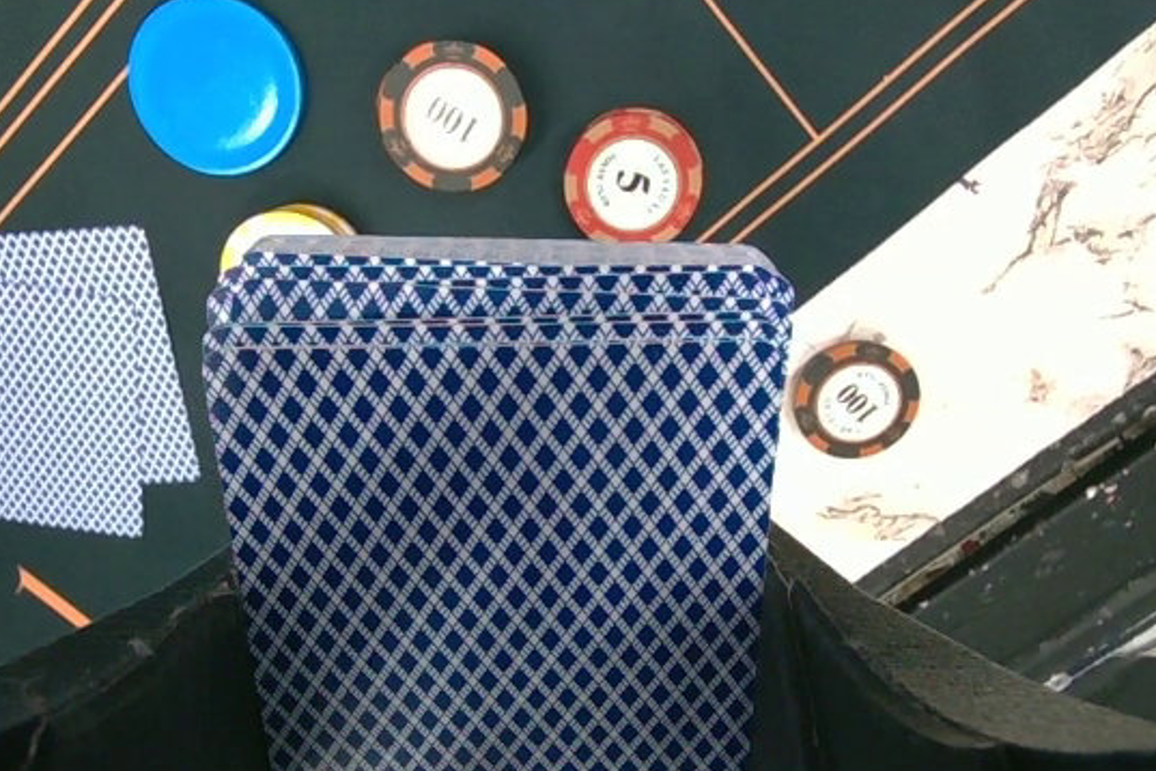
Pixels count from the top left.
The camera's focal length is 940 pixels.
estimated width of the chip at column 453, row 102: 4.0 cm
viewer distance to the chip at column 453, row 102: 25.1 cm
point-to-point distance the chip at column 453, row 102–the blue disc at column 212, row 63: 7.4 cm
